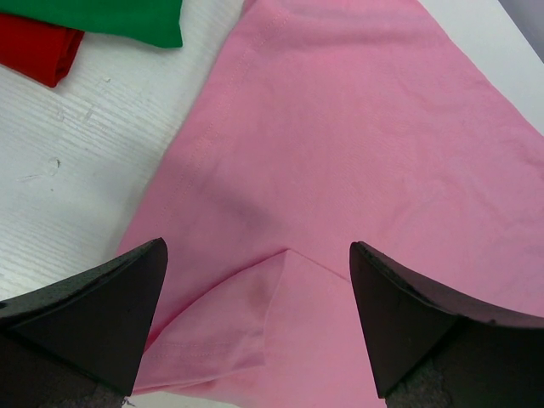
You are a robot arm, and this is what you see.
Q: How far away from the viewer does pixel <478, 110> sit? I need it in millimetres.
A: About 302 millimetres
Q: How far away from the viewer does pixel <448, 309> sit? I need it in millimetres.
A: About 74 millimetres
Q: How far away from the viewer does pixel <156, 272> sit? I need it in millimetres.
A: About 137 millimetres
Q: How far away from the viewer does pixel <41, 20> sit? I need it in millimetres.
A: About 153 millimetres
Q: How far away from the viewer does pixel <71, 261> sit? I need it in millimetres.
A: About 193 millimetres
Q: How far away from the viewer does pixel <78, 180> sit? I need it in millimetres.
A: About 189 millimetres
